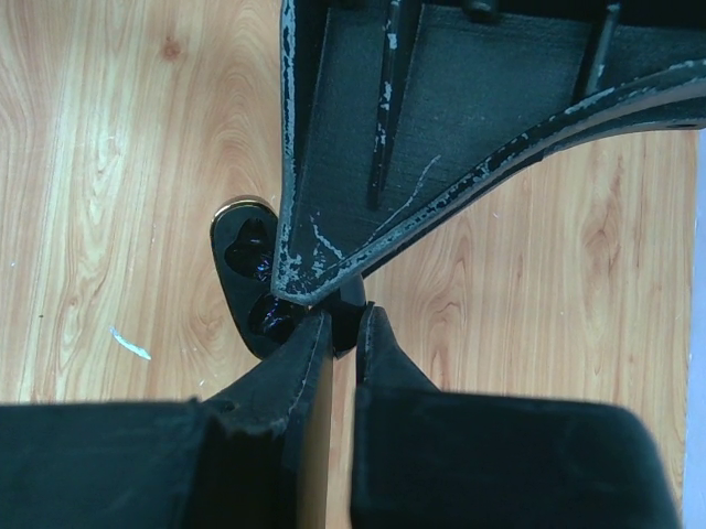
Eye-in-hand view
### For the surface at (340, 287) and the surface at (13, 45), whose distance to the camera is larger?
surface at (13, 45)

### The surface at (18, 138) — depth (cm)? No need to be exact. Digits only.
30

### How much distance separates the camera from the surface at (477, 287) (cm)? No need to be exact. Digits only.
43

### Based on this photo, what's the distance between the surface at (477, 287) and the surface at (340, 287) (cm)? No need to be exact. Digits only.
34

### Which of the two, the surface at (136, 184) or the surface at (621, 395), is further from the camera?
surface at (621, 395)

